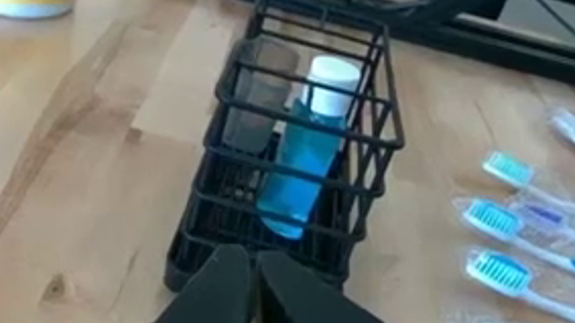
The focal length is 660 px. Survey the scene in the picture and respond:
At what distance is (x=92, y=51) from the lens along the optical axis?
1.619 feet

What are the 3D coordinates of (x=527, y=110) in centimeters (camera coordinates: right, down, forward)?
(21.4, -4.6, 63.2)

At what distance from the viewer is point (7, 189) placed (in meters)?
0.322

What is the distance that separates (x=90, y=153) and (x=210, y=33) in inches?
9.69

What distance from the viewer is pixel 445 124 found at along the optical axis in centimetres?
55.4

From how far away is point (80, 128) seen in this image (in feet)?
1.288

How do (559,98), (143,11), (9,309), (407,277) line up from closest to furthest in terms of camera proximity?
1. (9,309)
2. (407,277)
3. (143,11)
4. (559,98)

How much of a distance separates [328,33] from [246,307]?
1.969ft

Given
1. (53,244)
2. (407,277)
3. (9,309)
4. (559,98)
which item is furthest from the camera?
(559,98)

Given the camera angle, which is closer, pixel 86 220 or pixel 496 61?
pixel 86 220

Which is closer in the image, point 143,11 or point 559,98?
point 143,11

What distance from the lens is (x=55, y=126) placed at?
1.269 ft

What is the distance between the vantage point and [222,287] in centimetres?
9.0

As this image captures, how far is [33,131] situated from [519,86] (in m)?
0.490

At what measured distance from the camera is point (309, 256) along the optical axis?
0.321 metres

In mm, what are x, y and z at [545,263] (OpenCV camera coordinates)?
(149, 60, 410)

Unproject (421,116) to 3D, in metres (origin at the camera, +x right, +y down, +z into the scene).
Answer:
(0.106, -0.036, 0.554)

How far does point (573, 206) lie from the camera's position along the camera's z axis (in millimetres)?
479

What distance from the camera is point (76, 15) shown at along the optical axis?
54.4cm

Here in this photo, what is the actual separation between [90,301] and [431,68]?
0.475 m

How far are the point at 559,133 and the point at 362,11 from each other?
232 mm

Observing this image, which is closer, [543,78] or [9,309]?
[9,309]

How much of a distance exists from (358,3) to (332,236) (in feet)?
1.470
